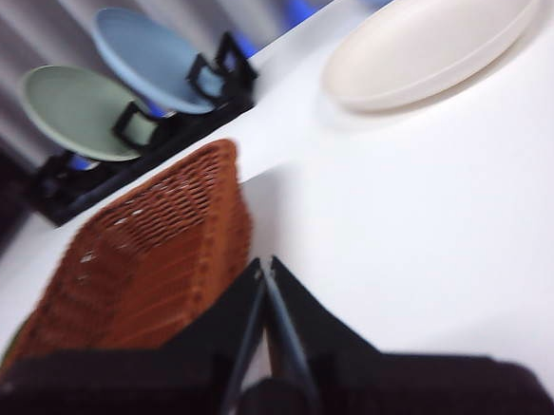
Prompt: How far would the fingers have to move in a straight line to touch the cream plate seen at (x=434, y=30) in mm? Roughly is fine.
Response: Around 376 millimetres, I'd say.

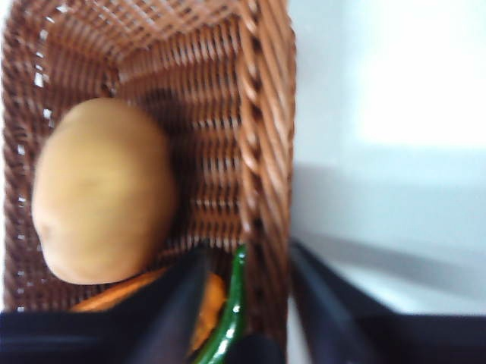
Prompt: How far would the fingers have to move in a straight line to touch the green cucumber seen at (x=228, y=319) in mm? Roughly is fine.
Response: Around 28 millimetres, I'd say.

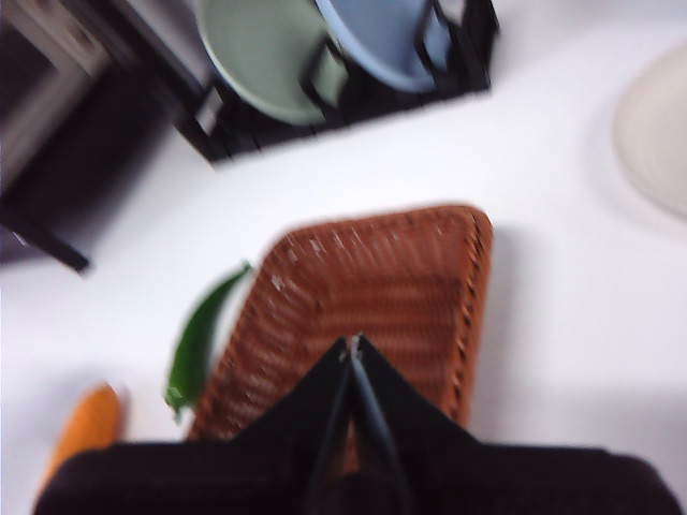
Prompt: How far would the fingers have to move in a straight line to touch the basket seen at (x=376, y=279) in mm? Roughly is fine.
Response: Around 285 millimetres, I'd say.

